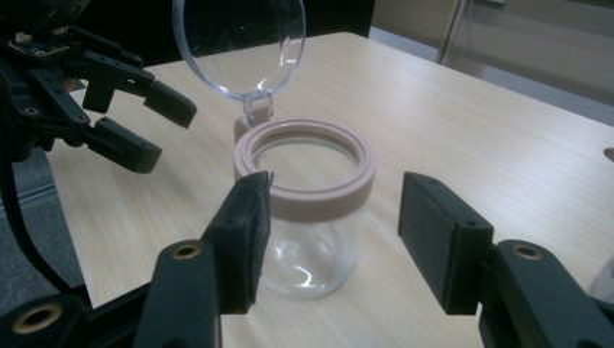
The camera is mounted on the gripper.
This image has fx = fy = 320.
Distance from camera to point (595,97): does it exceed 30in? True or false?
true
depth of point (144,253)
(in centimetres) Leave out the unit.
23.1
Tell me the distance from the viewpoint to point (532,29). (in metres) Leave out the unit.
1.319
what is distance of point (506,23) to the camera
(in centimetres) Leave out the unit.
137.4
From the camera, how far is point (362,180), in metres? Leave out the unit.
0.157
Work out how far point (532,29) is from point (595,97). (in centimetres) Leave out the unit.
37.6
